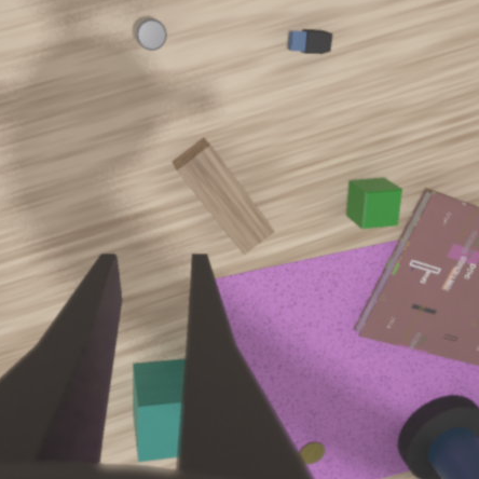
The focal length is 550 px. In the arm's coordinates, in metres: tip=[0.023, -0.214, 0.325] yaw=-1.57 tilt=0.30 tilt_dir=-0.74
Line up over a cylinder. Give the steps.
Cylinder: at (149, 32)
Where the gripper would land: (106, 72)
Gap right in the picture ≈ 0.026 m
Gap up in the picture ≈ 0.026 m
Picture right, in the arm's axes = (cos(yaw), sin(yaw)) = (cos(-1.57), sin(-1.57)) = (0.001, -1.000)
Picture up, in the arm's axes = (-sin(yaw), cos(yaw)) = (1.000, 0.001)
Move = gap right * picture right + gap up * picture up = 0.026 * (0.001, -1.000) + 0.026 * (1.000, 0.001) = (0.026, -0.026) m
Goal = tip + move = (0.023, -0.214) + (0.026, -0.026) = (0.049, -0.240) m
Length of the move = sqrt(0.026^2 + (-0.026)^2) = 0.037 m
Lined up already (within 0.02 m)? 0.037 >= 0.02, so no
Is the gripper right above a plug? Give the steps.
Plug: at (310, 41)
Where the gripper would land: (106, 72)
Gap right in the picture ≈ 0.134 m
Gap up in the picture ≈ 0.018 m
Picture right, in the arm's axes = (cos(yaw), sin(yaw)) = (cos(-1.57), sin(-1.57)) = (0.001, -1.000)
Picture up, in the arm's axes = (-sin(yaw), cos(yaw)) = (1.000, 0.001)
Move = gap right * picture right + gap up * picture up = 0.134 * (0.001, -1.000) + 0.018 * (1.000, 0.001) = (0.018, -0.134) m
Goal = tip + move = (0.023, -0.214) + (0.018, -0.134) = (0.041, -0.348) m
Length of the move = sqrt(0.018^2 + (-0.134)^2) = 0.135 m
Lined up (within 0.02 m)? 0.135 >= 0.02, so no
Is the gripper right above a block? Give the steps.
Block: at (222, 195)
Where the gripper would land: (106, 72)
Gap right in the picture ≈ 0.073 m
Gap up in the picture ≈ -0.083 m
Picture right, in the arm's axes = (cos(yaw), sin(yaw)) = (cos(-1.57), sin(-1.57)) = (0.001, -1.000)
Picture up, in the arm's axes = (-sin(yaw), cos(yaw)) = (1.000, 0.001)
Move = gap right * picture right + gap up * picture up = 0.073 * (0.001, -1.000) + (-0.083) * (1.000, 0.001) = (-0.083, -0.073) m
Goal = tip + move = (0.023, -0.214) + (-0.083, -0.073) = (-0.060, -0.287) m
Length of the move = sqrt((-0.083)^2 + (-0.073)^2) = 0.111 m
Lined up (within 0.02 m)? 0.111 >= 0.02, so no
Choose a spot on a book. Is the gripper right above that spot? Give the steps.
Book: at (475, 287)
Where the gripper would land: (106, 72)
Gap right in the picture ≈ 0.297 m
Gap up in the picture ≈ -0.186 m
Picture right, in the arm's axes = (cos(yaw), sin(yaw)) = (cos(-1.57), sin(-1.57)) = (0.001, -1.000)
Picture up, in the arm's axes = (-sin(yaw), cos(yaw)) = (1.000, 0.001)
Move = gap right * picture right + gap up * picture up = 0.297 * (0.001, -1.000) + (-0.186) * (1.000, 0.001) = (-0.186, -0.297) m
Goal = tip + move = (0.023, -0.214) + (-0.186, -0.297) = (-0.163, -0.511) m
Length of the move = sqrt((-0.186)^2 + (-0.297)^2) = 0.350 m
Lined up (within 0.02 m)? 0.350 >= 0.02, so no
